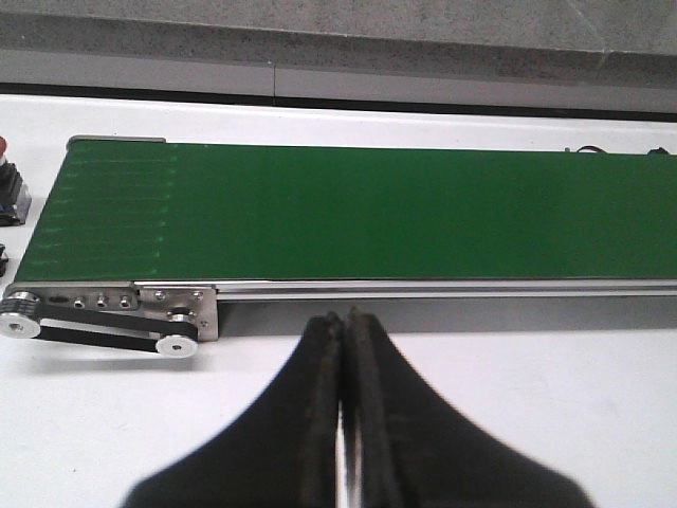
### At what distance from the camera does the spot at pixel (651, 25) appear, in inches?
Somewhere near 25.3 in.

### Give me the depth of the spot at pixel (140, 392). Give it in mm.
I'd say 365 mm.

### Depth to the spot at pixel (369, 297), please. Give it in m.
It's 0.382 m away.

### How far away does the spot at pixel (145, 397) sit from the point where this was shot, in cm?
36.3 cm or so.

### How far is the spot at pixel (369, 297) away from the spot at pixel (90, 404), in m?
My estimate is 0.205 m.

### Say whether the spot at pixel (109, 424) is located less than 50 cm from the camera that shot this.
yes

